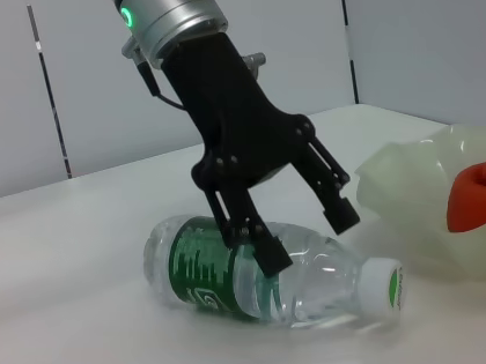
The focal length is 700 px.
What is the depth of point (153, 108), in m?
0.93
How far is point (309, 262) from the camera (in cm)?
43.7
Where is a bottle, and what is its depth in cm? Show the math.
Position in the image: (190, 268)
Opposite edges: (143, 254), (403, 291)
Span in the image = √((403 - 143)² + (291 - 254)²) = 263 px
True span ≈ 18.3 cm
Depth = focal length · true span / span in the image = 700 · 18.3 / 263 = 48.7 cm
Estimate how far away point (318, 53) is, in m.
0.99
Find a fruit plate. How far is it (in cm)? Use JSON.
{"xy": [406, 179], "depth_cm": 57.1}
